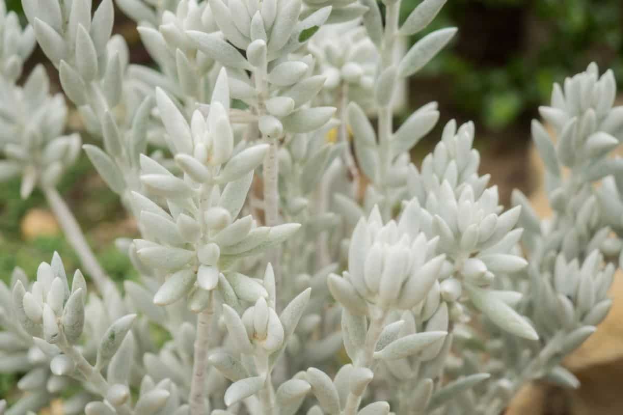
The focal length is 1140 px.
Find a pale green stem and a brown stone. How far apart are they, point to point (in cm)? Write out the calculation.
Pale green stem: pixel (268, 170), depth ≈ 50.9 cm
Brown stone: pixel (38, 224), depth ≈ 83.2 cm
Gap across the image ≈ 18.1 cm
Depth gap = 83.2 − 50.9 = 32.3 cm
Distance = √(gap across the image² + depth gap²) = √(18.1² + 32.3²) = 37.0 cm
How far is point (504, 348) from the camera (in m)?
0.58
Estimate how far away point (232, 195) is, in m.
0.48
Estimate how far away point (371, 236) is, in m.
0.47
